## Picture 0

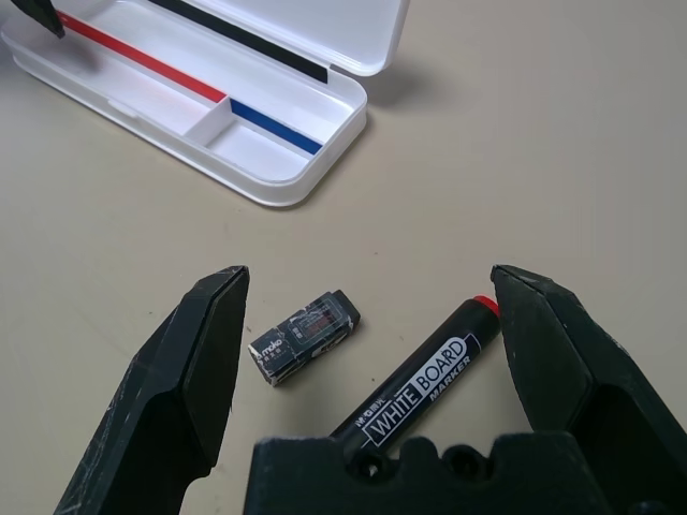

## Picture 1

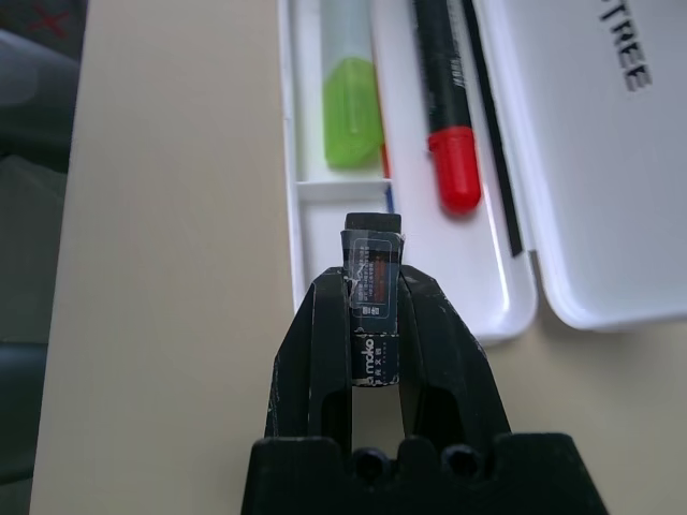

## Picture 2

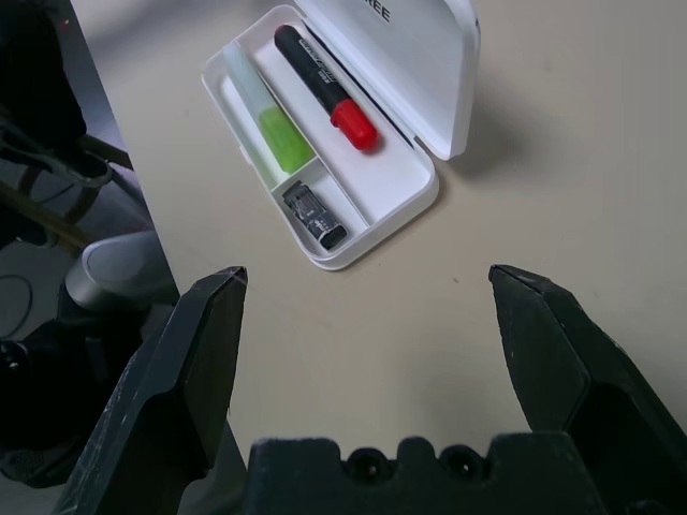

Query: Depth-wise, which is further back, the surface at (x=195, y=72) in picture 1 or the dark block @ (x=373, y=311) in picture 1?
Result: The surface at (x=195, y=72) in picture 1.
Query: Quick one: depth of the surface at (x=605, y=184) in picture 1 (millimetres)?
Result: About 134 millimeters.
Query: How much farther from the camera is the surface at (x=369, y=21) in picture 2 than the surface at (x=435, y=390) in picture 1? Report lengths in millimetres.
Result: 150 millimeters.
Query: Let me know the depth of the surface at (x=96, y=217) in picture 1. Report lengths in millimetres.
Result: About 155 millimeters.
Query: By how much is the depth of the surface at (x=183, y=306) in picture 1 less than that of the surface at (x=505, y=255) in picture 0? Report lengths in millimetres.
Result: 41 millimeters.
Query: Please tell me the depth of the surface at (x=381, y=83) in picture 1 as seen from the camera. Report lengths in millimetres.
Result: About 180 millimeters.
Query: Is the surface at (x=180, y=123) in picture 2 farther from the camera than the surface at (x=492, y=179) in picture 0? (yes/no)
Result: Yes.
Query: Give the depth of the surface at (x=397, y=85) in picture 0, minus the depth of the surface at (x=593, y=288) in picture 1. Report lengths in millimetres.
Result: 108 millimeters.
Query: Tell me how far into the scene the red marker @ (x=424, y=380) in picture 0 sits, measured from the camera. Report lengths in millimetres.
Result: About 153 millimeters.
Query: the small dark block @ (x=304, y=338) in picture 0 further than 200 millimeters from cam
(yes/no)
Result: No.
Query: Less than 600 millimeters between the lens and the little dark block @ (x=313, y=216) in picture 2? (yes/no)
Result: Yes.
